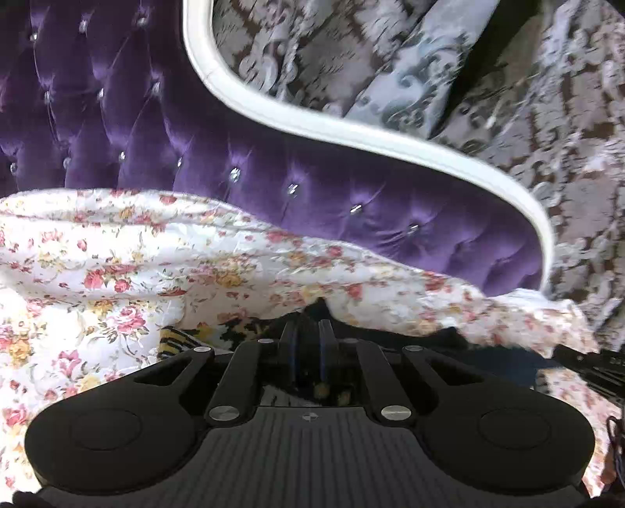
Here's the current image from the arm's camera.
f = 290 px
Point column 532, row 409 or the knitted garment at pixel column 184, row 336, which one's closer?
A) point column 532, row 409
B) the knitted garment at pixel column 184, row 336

A

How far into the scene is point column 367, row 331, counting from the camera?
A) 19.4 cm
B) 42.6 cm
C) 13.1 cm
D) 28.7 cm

D

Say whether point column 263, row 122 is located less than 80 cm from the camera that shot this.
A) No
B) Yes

B

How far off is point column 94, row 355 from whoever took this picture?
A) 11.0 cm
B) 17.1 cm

B

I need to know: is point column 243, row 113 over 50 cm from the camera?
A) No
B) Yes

A

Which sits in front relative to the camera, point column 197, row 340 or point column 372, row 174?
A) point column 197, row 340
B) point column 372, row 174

A

